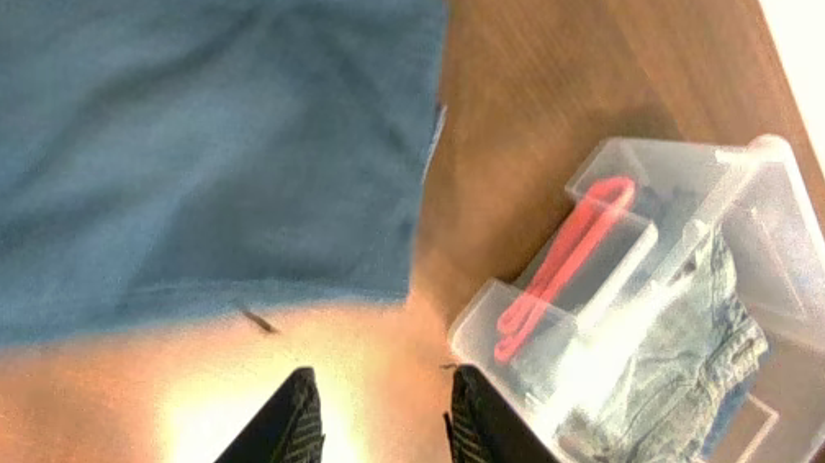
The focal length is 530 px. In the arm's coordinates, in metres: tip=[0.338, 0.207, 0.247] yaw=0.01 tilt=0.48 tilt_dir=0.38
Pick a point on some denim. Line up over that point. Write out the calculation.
Denim: pixel (154, 71)
Spot straight below the gripper: (212, 161)
Gap right in the picture ≈ -0.024 m
Gap up in the picture ≈ 0.047 m
Picture right, in the arm's axes = (cos(yaw), sin(yaw)) = (cos(0.01), sin(0.01)) = (1.000, 0.010)
Picture up, in the arm's axes = (-sin(yaw), cos(yaw)) = (-0.010, 1.000)
Move = gap right * picture right + gap up * picture up = -0.024 * (1.000, 0.010) + 0.047 * (-0.010, 1.000) = (-0.024, 0.047) m
Goal = tip + move = (0.338, 0.207) + (-0.024, 0.047) = (0.314, 0.254) m
Length of the move = sqrt((-0.024)^2 + 0.047^2) = 0.053 m
Lined up before moving (within 0.02 m)? 0.053 >= 0.02, so no
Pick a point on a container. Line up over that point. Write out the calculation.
Container: pixel (740, 185)
Spot straight below the gripper: (212, 161)
Gap right in the picture ≈ 0.330 m
Gap up in the picture ≈ -0.027 m
Picture right, in the arm's axes = (cos(yaw), sin(yaw)) = (cos(0.01), sin(0.01)) = (1.000, 0.010)
Picture up, in the arm's axes = (-sin(yaw), cos(yaw)) = (-0.010, 1.000)
Move = gap right * picture right + gap up * picture up = 0.330 * (1.000, 0.010) + (-0.027) * (-0.010, 1.000) = (0.330, -0.024) m
Goal = tip + move = (0.338, 0.207) + (0.330, -0.024) = (0.668, 0.183) m
Length of the move = sqrt(0.330^2 + (-0.024)^2) = 0.331 m
Lined up before moving (within 0.02 m)? 0.331 >= 0.02, so no
